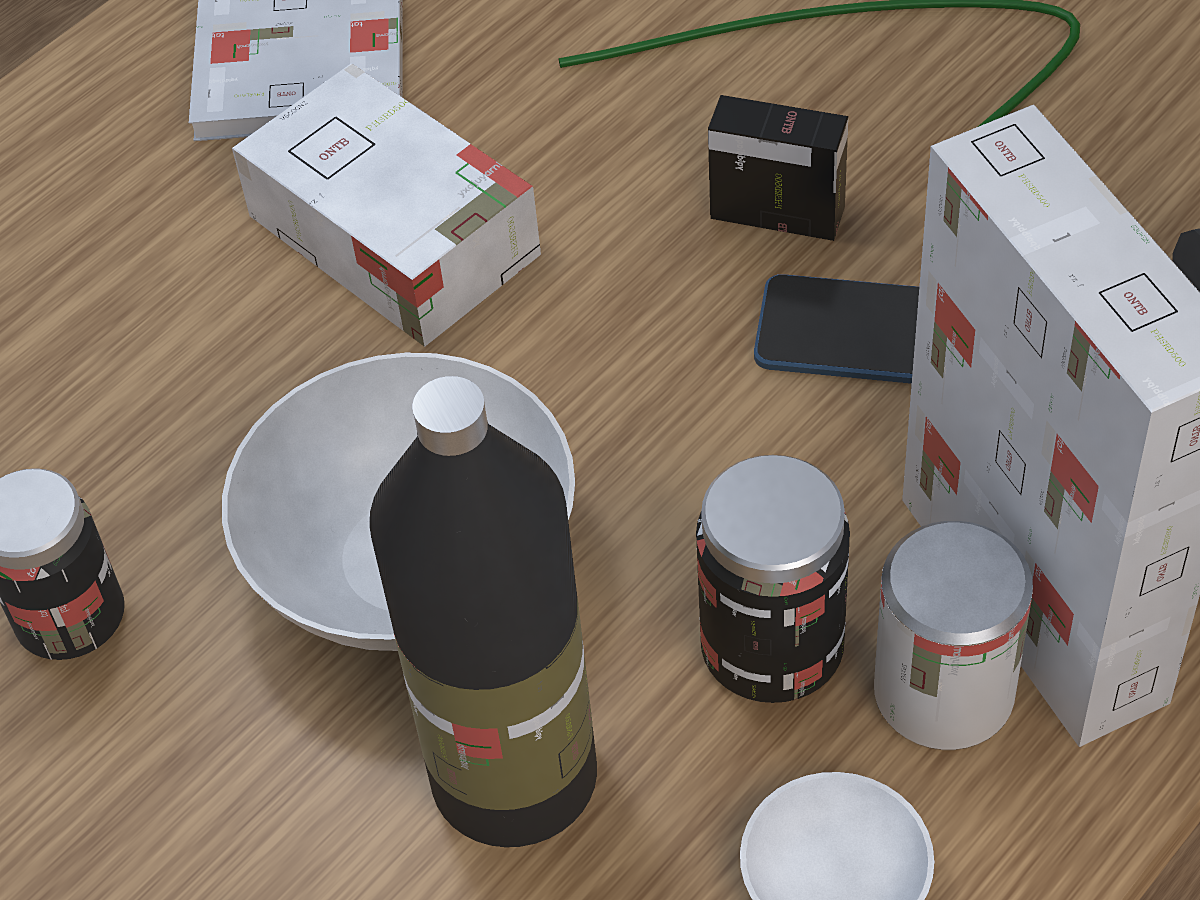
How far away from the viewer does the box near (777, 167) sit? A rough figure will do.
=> Close to 1.4m.
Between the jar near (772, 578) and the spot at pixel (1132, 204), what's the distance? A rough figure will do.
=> 0.4m
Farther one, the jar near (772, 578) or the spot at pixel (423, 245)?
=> The spot at pixel (423, 245).
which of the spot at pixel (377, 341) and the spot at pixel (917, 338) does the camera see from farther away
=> That's the spot at pixel (377, 341).
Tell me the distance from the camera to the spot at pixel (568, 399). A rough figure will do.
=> About 1.4m.
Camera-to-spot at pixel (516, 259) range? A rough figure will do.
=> The depth is 1.4m.
